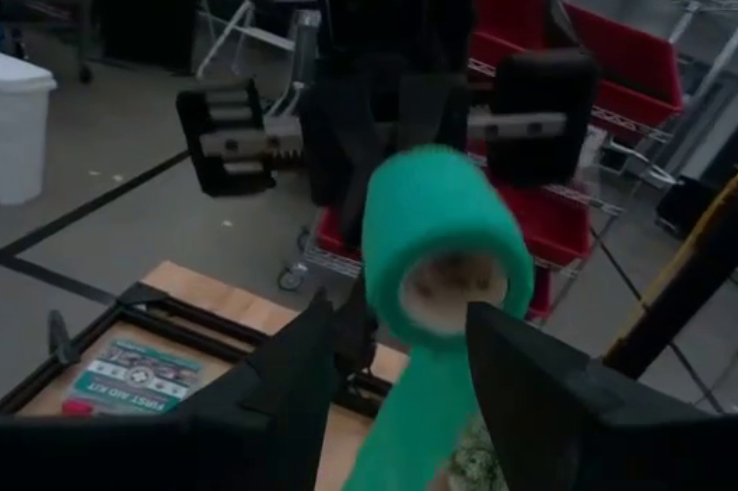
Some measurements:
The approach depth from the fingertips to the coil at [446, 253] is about 16 mm.
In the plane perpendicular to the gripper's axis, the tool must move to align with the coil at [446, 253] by 13 mm to the right and 12 mm up.
